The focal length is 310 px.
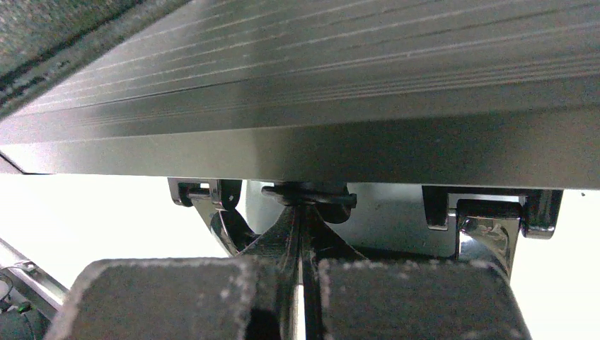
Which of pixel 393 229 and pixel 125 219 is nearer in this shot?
pixel 393 229

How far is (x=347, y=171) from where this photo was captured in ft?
0.198

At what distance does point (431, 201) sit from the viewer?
0.099m

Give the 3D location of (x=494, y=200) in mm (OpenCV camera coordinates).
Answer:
(61, 9, 95)

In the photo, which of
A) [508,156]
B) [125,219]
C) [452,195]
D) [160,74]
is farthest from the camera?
[125,219]

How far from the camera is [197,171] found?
0.079m

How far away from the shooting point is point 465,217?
9.8 centimetres

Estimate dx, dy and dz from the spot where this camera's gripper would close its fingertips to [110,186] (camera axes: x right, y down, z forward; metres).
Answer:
(-0.159, -0.004, 0.102)

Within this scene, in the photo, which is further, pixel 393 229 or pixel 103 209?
pixel 103 209

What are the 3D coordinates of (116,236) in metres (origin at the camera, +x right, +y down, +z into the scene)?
(-0.154, 0.054, 0.249)

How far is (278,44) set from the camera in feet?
0.197

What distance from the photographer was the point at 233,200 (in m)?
0.149

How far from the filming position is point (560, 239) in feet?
0.383

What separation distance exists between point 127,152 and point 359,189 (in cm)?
10.4

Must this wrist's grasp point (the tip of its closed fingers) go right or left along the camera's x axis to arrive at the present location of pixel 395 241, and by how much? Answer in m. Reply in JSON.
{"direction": "right", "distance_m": 0.045}

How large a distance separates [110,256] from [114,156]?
20.9cm

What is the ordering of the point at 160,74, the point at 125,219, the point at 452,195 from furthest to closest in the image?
the point at 125,219 > the point at 452,195 > the point at 160,74

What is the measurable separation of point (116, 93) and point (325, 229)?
0.075 meters

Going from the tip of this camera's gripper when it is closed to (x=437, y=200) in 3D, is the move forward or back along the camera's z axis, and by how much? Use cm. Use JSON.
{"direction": "back", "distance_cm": 5.1}

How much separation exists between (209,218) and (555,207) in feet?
0.460

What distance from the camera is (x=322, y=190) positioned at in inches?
4.73

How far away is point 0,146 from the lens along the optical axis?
0.119 meters

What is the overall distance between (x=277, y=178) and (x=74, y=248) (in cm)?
30.3

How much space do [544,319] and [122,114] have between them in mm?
167

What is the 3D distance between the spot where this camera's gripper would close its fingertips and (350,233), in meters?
0.030

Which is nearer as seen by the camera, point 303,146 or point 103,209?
point 303,146

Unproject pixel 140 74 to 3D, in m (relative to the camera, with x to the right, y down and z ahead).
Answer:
(-0.042, -0.025, 0.079)
